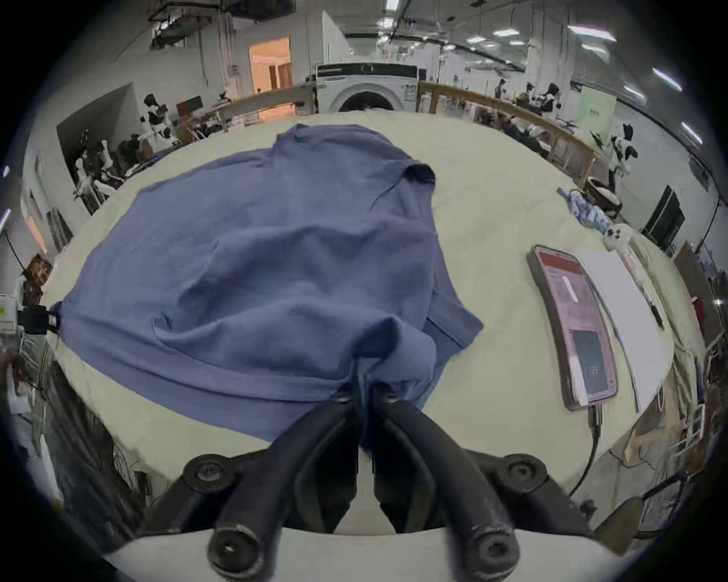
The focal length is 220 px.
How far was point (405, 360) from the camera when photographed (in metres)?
0.15

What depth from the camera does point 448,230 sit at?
7.81 inches

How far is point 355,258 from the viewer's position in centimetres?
22.6

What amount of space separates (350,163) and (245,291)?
226 millimetres

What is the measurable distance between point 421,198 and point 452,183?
77 millimetres

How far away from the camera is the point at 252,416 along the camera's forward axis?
5.83 inches

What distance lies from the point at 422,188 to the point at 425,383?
0.21 meters

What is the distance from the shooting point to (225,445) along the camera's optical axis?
97 mm

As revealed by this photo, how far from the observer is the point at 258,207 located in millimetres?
290

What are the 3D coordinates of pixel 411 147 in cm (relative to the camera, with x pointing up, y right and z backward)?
(27.2, 8.9, -34.3)

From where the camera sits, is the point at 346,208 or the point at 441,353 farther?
the point at 346,208

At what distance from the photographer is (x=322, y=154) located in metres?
0.27

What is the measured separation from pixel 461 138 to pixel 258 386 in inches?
25.55

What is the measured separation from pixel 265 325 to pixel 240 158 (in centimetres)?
33.5

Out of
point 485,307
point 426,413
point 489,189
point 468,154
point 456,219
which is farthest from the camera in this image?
point 468,154

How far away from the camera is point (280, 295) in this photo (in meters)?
0.21

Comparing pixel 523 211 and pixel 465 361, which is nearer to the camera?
pixel 465 361

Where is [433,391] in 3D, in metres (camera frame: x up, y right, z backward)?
(-0.070, 0.048, -0.134)

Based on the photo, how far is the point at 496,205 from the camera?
9.20 inches

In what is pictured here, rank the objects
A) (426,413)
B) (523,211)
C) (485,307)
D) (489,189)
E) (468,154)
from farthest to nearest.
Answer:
(468,154)
(489,189)
(523,211)
(485,307)
(426,413)

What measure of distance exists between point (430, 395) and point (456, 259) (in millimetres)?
115

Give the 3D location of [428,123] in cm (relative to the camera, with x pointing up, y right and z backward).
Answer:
(51.6, 19.9, -51.4)

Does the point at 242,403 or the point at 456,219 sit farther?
the point at 456,219
